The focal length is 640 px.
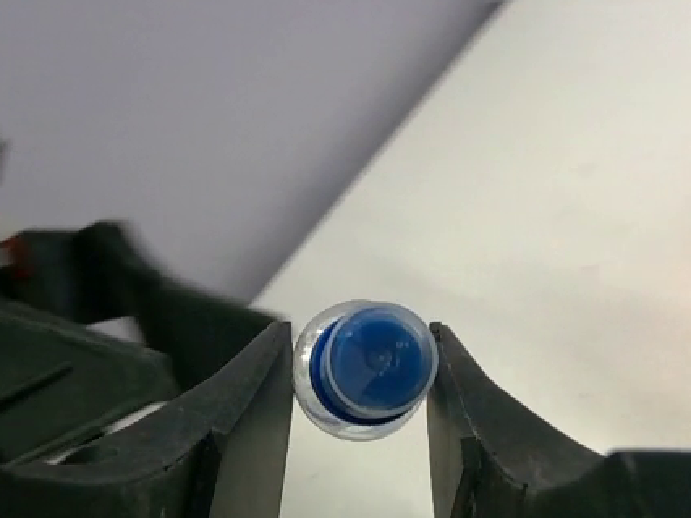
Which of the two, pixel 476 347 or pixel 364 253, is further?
pixel 364 253

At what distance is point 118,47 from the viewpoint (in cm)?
66.9

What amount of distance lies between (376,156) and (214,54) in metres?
0.25

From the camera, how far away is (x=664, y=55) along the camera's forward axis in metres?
0.61

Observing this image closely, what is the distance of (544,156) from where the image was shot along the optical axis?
62.7cm

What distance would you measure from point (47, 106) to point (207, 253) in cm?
23.5

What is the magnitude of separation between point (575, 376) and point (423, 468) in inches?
5.45

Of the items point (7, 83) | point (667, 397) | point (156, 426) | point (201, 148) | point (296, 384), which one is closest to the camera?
point (156, 426)

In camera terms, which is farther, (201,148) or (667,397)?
(201,148)

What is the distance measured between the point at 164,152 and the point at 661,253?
521mm

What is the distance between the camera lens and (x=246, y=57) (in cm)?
74.2

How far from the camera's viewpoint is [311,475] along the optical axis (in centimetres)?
56.2

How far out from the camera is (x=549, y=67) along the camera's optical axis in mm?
715

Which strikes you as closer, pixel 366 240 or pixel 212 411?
pixel 212 411

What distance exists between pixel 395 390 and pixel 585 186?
496mm

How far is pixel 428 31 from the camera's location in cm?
86.5

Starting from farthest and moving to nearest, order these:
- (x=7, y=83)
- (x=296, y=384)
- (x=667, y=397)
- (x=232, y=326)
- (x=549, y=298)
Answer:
(x=7, y=83) > (x=549, y=298) > (x=667, y=397) > (x=232, y=326) > (x=296, y=384)

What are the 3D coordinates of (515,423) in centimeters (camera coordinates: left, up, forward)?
(-2.3, -2.3, 8.6)

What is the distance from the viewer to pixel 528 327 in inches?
20.27

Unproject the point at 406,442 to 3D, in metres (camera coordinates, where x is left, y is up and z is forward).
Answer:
(-0.051, -0.151, 0.519)

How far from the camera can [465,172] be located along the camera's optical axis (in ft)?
2.26

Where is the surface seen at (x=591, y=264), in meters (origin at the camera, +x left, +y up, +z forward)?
(-0.204, -0.005, 0.514)

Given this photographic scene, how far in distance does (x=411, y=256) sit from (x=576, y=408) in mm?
258
